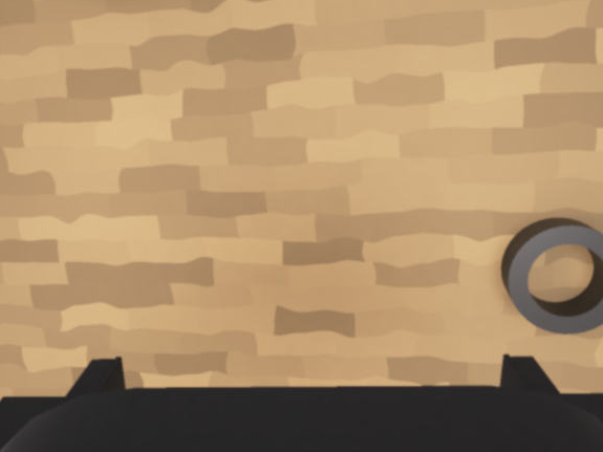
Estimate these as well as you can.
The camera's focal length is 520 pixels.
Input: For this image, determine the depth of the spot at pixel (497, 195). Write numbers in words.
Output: Twenty-four centimetres
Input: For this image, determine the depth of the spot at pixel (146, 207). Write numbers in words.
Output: Twenty-seven centimetres
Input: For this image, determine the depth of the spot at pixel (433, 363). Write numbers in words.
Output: Twenty-six centimetres
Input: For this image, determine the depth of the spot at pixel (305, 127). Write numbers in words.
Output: Twenty-five centimetres
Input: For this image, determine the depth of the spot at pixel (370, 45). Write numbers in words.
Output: Twenty-four centimetres
